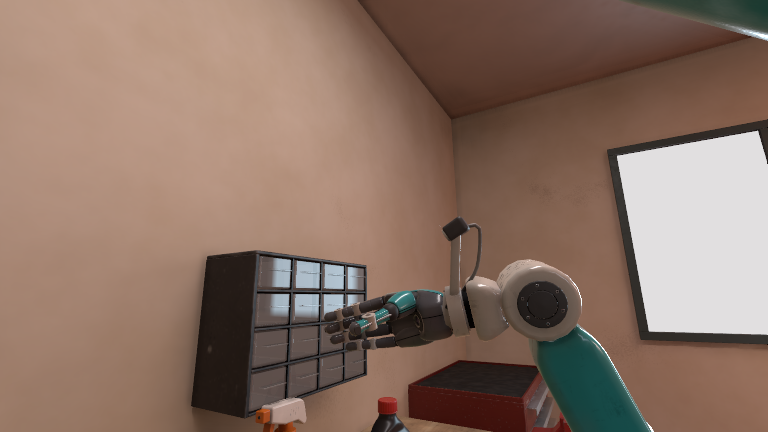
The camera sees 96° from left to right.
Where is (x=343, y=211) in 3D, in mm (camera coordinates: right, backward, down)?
(-143, -1229, -16)

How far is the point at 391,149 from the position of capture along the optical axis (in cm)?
162.8

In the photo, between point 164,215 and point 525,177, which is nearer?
point 164,215

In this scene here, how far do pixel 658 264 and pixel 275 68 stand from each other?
2009mm

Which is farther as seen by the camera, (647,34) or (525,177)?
(525,177)

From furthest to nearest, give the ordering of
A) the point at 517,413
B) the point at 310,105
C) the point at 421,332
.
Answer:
the point at 517,413
the point at 310,105
the point at 421,332

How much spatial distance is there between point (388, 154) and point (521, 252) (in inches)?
43.52

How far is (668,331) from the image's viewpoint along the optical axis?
1.71 metres

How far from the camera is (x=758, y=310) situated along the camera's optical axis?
157.2cm

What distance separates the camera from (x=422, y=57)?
1.89 m

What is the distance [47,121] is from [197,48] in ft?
1.19

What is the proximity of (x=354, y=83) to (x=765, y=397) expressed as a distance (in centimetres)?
222.7

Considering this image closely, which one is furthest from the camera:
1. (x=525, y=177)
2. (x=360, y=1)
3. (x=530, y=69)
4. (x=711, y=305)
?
(x=525, y=177)

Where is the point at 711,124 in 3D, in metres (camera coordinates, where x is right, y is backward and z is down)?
(1.689, -1.791, -0.472)

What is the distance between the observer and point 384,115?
63.39 inches

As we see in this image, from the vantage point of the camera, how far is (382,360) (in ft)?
4.35

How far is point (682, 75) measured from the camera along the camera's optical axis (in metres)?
1.89

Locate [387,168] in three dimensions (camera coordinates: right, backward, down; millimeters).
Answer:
(16, -1567, -214)

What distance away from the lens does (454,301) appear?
0.29 metres

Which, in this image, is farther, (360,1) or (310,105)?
(360,1)

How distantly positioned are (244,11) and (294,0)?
261 mm

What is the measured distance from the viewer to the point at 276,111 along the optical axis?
1.00 m

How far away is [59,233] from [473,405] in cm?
134.2
